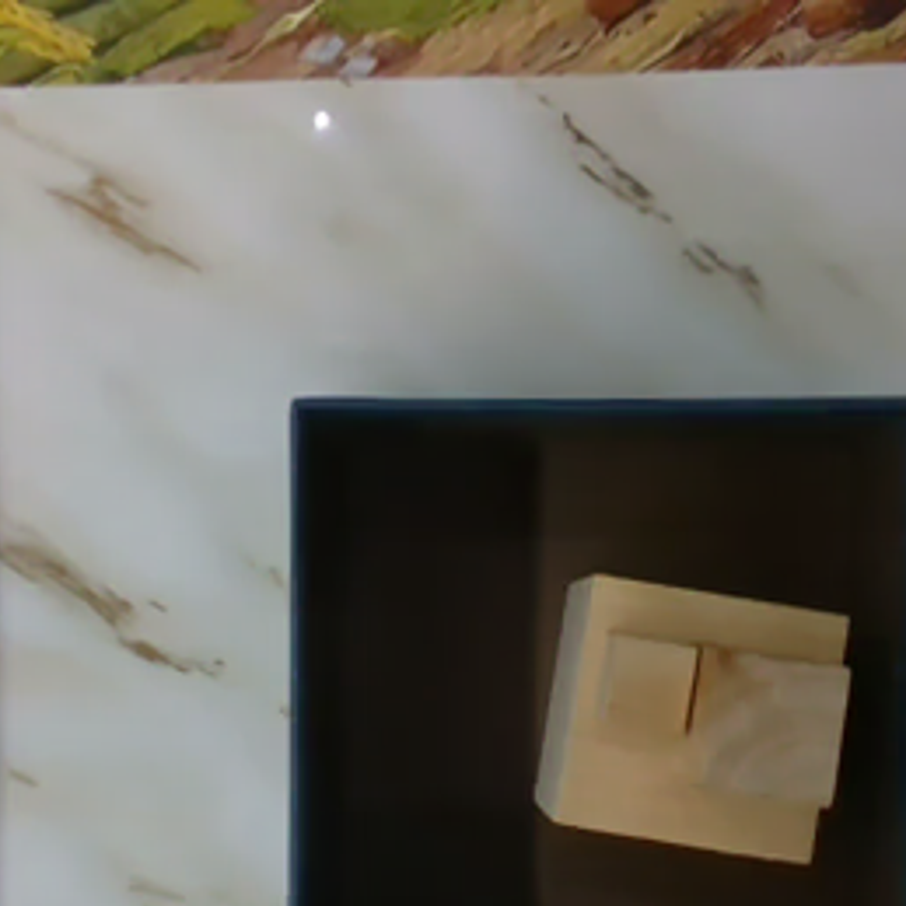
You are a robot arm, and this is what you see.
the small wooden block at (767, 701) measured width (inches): 1.2
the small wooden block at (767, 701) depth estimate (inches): 13.3
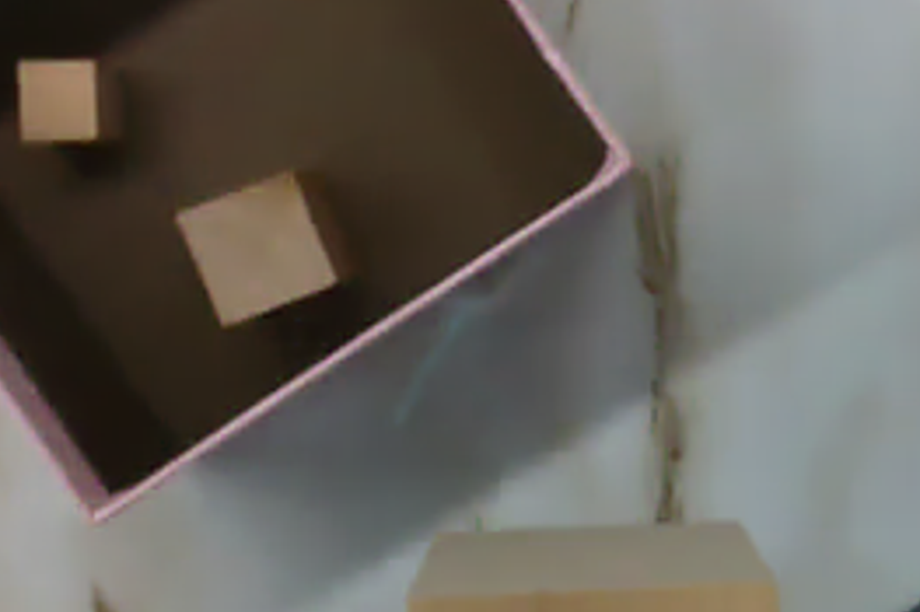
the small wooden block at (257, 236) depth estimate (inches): 15.1
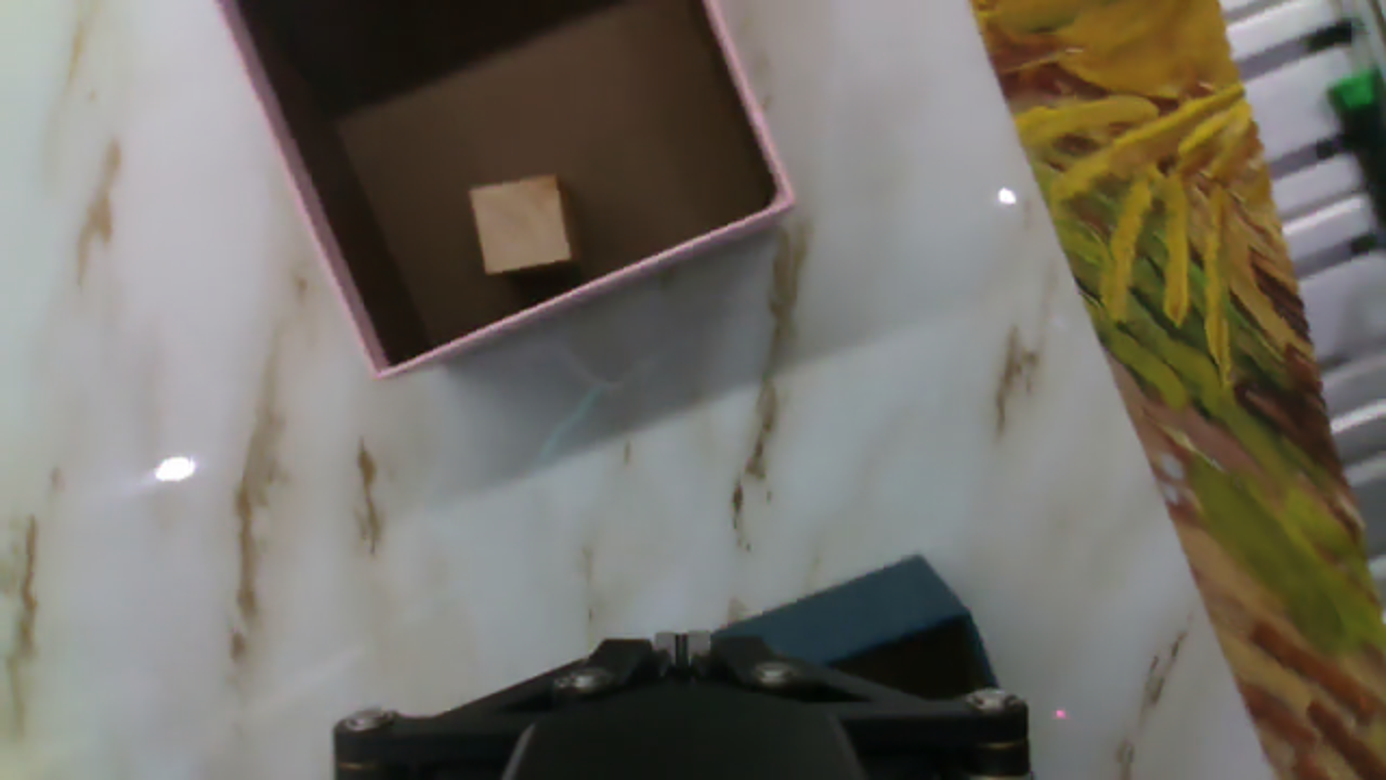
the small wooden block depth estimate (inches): 13.5
